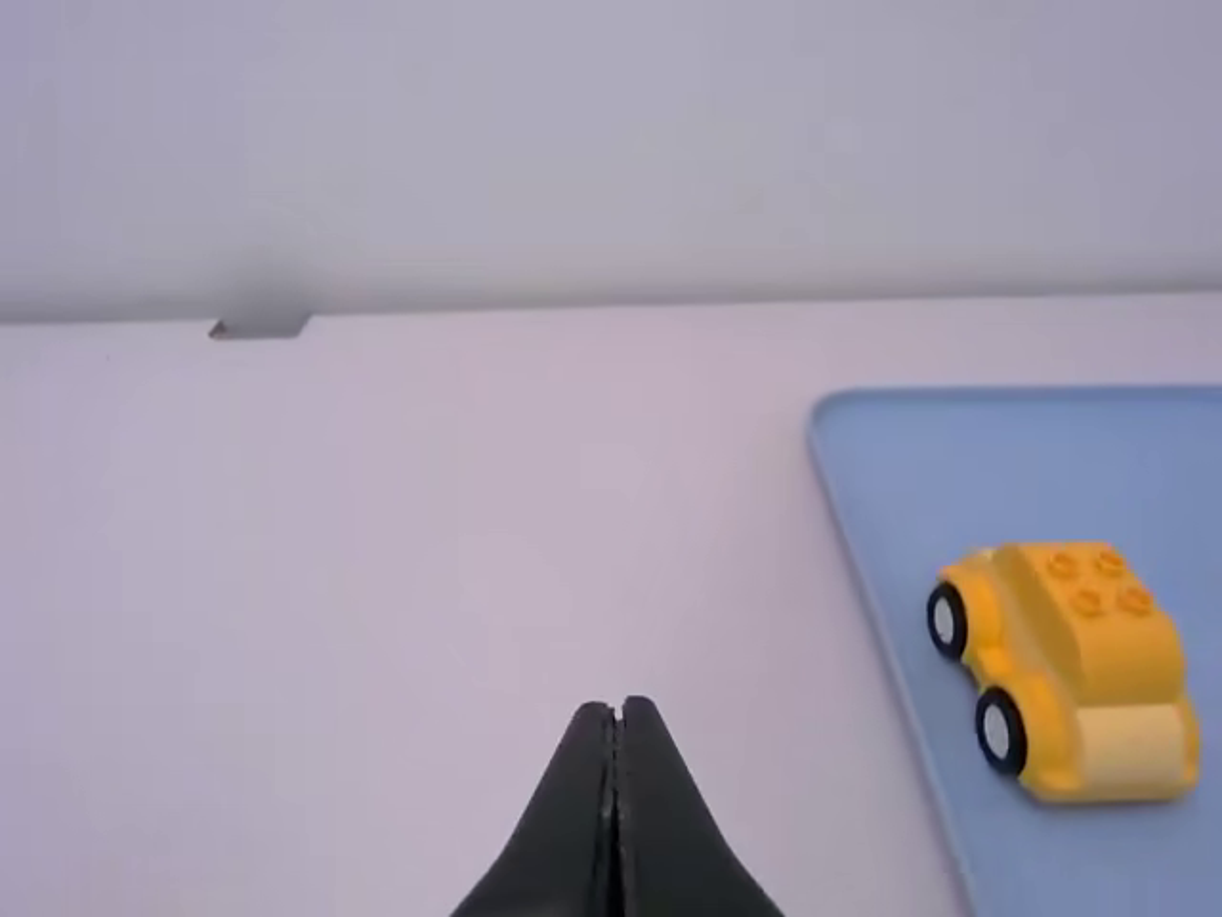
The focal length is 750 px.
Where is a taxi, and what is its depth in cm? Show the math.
Pixel: (1098, 640)
Opposite edges: (1035, 543), (1087, 801)
Apparent span = √((1087 - 1035)² + (801 - 543)²) = 263 px
True span ≈ 8.5 cm
Distance from the camera = focal length × true span / apparent span = 750 × 8.5 / 263 = 24.2 cm
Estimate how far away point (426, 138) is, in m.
0.495
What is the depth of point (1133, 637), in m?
0.232
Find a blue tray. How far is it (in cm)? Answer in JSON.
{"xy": [850, 430], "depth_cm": 41.6}
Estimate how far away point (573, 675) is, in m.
0.295
